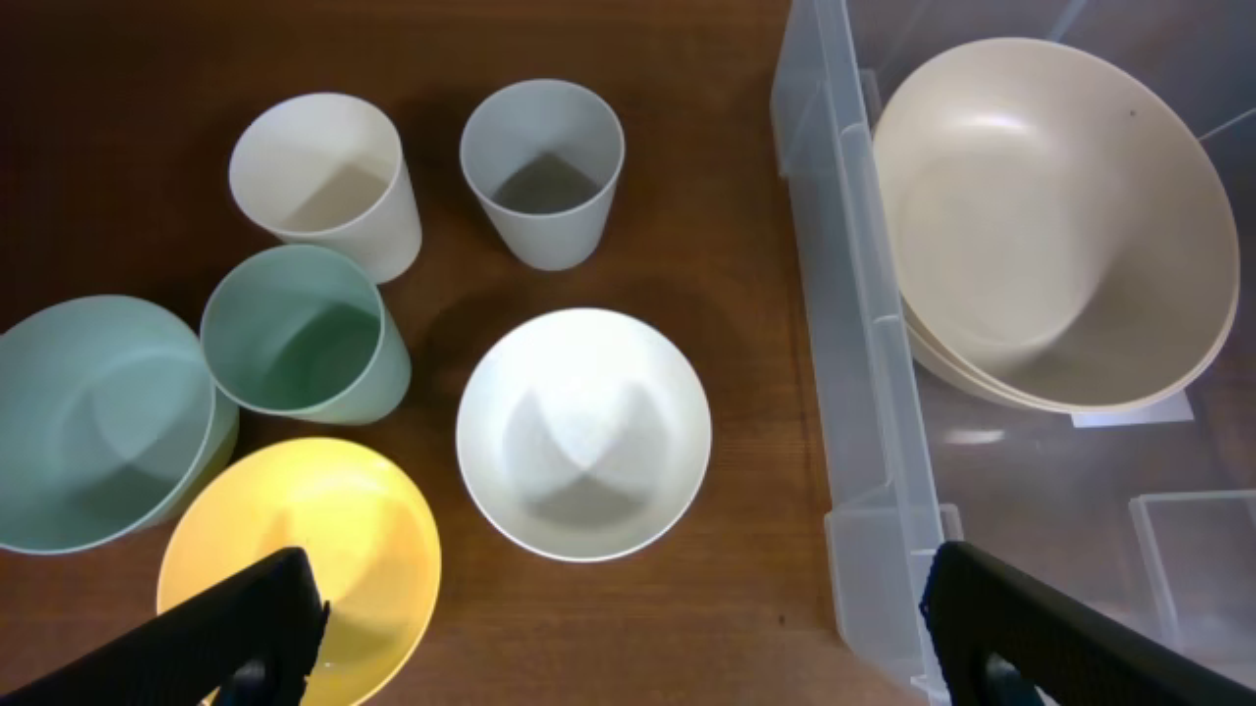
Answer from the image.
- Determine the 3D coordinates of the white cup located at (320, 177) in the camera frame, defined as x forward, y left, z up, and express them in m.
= (0.341, 0.166, 0.096)
